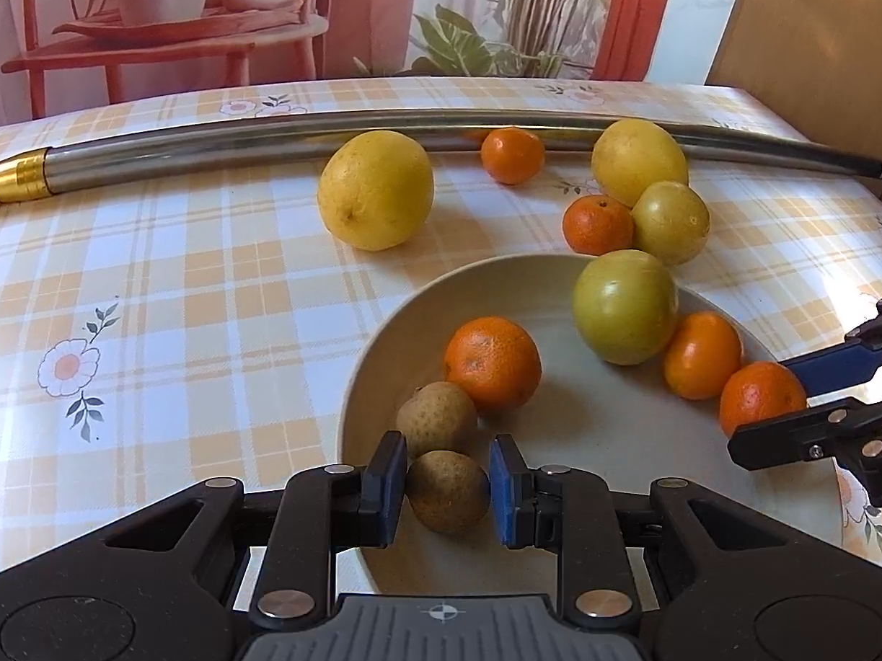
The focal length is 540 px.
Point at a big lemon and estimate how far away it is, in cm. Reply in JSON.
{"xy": [376, 186], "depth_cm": 23.0}
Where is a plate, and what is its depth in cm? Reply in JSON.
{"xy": [596, 416], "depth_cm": 20.8}
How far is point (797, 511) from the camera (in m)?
0.177
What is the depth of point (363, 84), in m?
0.406
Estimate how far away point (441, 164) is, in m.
0.326
